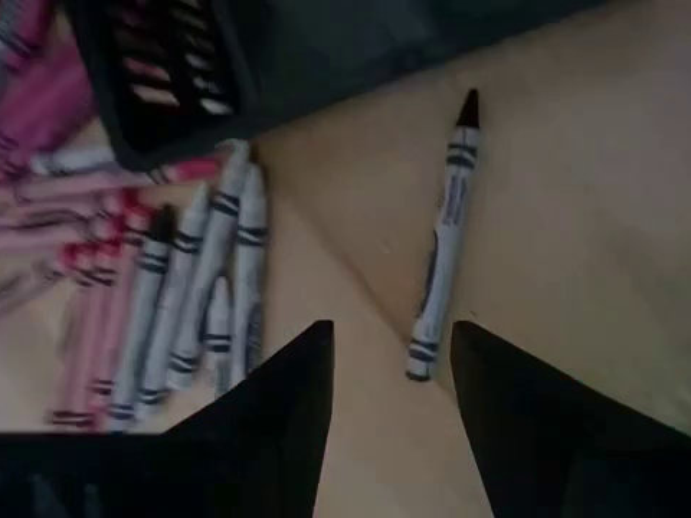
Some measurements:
Measured sideways from the fingers, the position of the black tray at (323, 42) is 2.1 cm left.
To aim directly at the black tray at (323, 42), the end effector must shift, in its own camera frame, up.
The approach-axis offset between the TCP and the black tray at (323, 42) is 6.6 cm.
